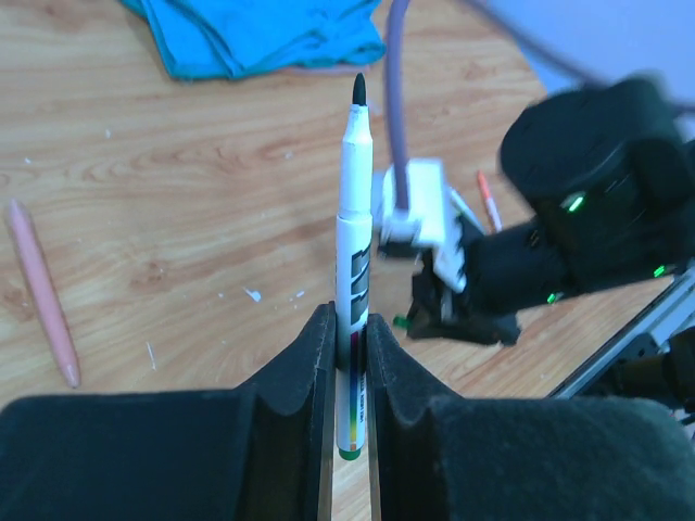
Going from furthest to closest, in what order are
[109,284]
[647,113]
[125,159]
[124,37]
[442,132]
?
[442,132]
[124,37]
[125,159]
[109,284]
[647,113]

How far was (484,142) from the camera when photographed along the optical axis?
59.3cm

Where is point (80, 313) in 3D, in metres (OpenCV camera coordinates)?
(-0.200, 0.036, 0.308)

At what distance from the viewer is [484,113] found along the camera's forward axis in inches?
24.41

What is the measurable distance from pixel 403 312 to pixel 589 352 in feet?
0.87

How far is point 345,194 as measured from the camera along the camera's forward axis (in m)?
0.11

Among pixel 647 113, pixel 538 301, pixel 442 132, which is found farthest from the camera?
pixel 442 132

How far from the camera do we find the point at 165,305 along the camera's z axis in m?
0.33

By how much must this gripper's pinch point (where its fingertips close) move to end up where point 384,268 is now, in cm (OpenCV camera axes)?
(3.2, -1.4, 28.8)

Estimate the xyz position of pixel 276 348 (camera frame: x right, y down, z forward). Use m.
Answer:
(-0.066, 0.071, 0.359)

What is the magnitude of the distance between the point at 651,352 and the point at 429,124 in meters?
0.42

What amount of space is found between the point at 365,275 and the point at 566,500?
0.311 ft

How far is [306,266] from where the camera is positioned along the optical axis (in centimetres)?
40.1

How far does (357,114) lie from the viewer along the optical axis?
102 millimetres

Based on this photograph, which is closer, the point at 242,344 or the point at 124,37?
the point at 242,344

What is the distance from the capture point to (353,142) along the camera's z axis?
0.343 feet

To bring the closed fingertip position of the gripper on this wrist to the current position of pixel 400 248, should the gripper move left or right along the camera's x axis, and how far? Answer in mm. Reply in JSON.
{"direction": "right", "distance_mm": 26}

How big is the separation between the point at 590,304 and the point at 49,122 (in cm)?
62.6

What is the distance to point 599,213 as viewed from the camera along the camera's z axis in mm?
187

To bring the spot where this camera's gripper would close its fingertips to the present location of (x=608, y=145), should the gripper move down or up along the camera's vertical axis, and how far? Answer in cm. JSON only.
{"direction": "up", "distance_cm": 6.6}

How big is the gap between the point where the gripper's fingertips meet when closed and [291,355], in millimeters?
51

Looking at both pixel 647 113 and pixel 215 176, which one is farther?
pixel 215 176

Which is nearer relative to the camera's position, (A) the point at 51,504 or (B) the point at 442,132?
(A) the point at 51,504

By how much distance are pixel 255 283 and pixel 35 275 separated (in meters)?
0.16

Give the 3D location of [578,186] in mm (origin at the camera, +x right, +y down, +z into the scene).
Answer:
(93, -32, 174)

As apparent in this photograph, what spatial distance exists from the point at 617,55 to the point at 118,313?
0.79 metres

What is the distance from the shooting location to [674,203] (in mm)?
186
